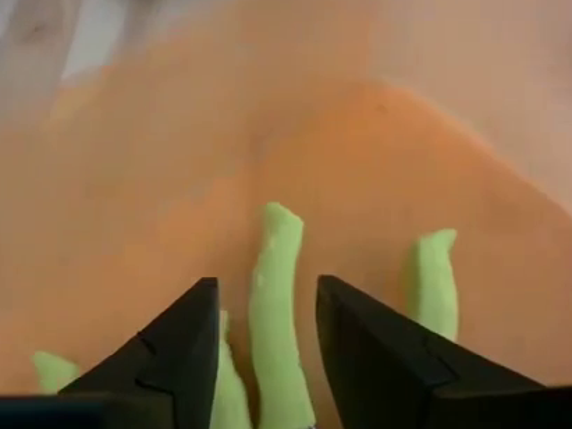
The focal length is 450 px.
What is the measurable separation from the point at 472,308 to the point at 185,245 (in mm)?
103

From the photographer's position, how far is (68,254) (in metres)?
0.168

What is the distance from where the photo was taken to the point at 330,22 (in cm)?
23.6

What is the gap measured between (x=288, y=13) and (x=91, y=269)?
165 millimetres

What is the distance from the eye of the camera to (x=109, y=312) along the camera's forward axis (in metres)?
0.156

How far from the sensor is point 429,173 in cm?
18.8

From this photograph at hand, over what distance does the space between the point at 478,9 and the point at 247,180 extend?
0.153 metres

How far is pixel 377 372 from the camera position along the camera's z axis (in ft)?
0.250

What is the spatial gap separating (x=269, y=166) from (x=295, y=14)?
98mm

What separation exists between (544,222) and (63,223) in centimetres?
18.4

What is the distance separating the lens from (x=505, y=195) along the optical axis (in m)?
0.184

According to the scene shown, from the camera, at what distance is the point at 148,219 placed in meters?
0.177

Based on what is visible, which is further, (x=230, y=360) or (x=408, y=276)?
(x=408, y=276)

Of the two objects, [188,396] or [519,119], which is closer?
[188,396]

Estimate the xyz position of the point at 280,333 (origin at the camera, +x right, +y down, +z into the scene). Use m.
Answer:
(-0.002, 0.038, 0.145)

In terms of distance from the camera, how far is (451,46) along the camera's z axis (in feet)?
0.745

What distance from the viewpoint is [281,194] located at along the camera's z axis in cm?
18.3

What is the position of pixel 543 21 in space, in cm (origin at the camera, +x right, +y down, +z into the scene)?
(12.4, -9.3, 23.7)

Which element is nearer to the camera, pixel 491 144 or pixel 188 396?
pixel 188 396

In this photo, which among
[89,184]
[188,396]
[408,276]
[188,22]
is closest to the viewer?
[188,396]

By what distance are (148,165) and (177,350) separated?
136 millimetres

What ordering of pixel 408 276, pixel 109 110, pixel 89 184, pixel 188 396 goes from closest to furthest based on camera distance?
pixel 188 396
pixel 408 276
pixel 89 184
pixel 109 110

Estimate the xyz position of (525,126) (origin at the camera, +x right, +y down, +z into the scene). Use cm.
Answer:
(9.9, -3.7, 20.2)
